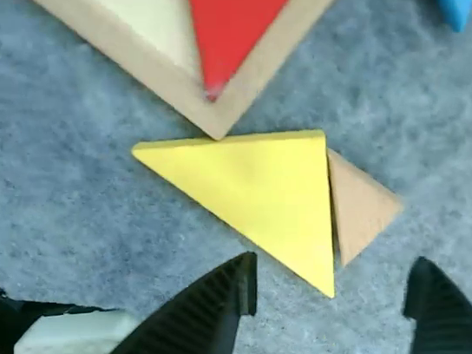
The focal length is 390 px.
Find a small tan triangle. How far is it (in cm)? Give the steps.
Position in the image: (358, 207)
Edge pixels: (334, 207), (400, 201)
Apparent span = √((400 − 334)² + (207 − 201)²) = 66 px
True span ≈ 2.5 cm
Distance from the camera = focal length × true span / apparent span = 390 × 2.5 / 66 = 14.8 cm
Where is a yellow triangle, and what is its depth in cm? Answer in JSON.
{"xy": [255, 191], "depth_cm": 14.2}
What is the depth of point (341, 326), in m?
0.179
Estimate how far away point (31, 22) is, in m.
0.128
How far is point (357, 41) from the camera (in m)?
0.124
